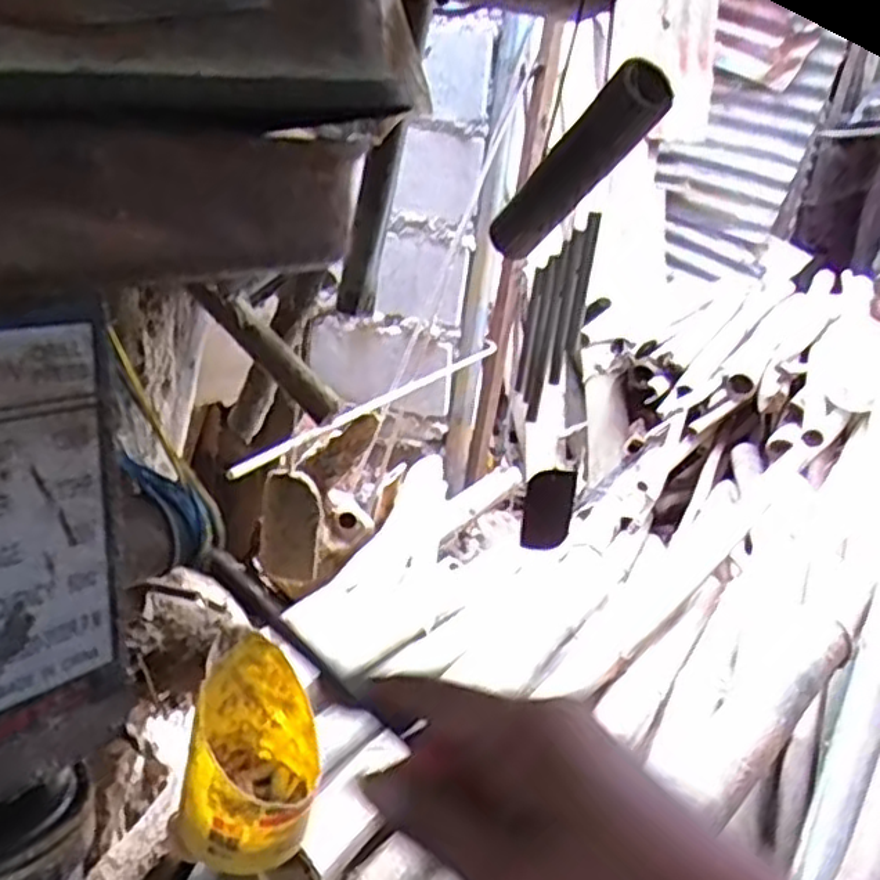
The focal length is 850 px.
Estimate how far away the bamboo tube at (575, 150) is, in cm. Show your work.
Opposite edges: (660, 68), (503, 257)
Actual size ≈ 16.6 cm
Size in pixels = √((660 − 503)² + (257 − 68)²) = 246 px
Distance = focal length × actual size ÷ size in pixels = 850 × 16.6 ÷ 246 = 57.4 cm
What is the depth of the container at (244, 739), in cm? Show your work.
Opposite edges: (265, 636), (216, 874)
Actual size ≈ 17.1 cm
Size in pixels = √((265 − 216)² + (874 − 636)²) = 243 px
Distance = focal length × actual size ÷ size in pixels = 850 × 17.1 ÷ 243 = 59.8 cm
